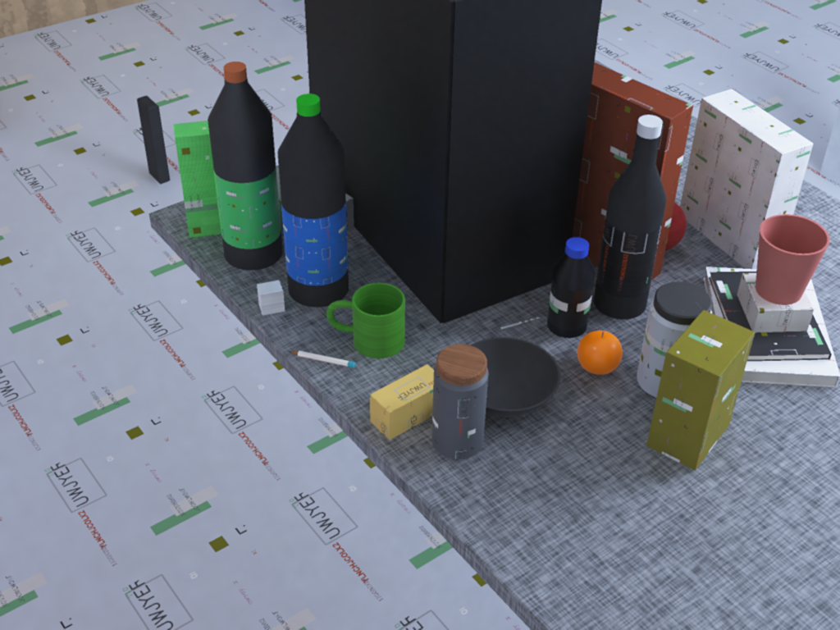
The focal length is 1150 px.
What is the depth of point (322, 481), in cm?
242.6
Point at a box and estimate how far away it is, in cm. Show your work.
Location: (699, 388)
Opposite edges: (677, 461), (718, 315)
Span in the image = √((718 - 677)² + (461 - 315)²) = 152 px
Physical span ≈ 18.7 cm
Depth = focal length · physical span / span in the image = 1150 · 18.7 / 152 = 141.5 cm
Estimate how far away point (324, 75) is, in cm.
168.6
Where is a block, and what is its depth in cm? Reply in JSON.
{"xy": [271, 298], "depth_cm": 160.0}
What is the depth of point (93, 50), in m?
3.840
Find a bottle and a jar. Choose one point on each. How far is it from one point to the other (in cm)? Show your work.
Bottle: at (632, 230), depth ≈ 152.0 cm
Jar: at (459, 401), depth ≈ 134.3 cm
Offset in the image plane ≈ 31.8 cm
Depth offset = 152.0 - 134.3 = 17.7 cm
Distance = √(offset in the image plane² + depth offset²) = √(31.8² + 17.7²) = 36.4 cm
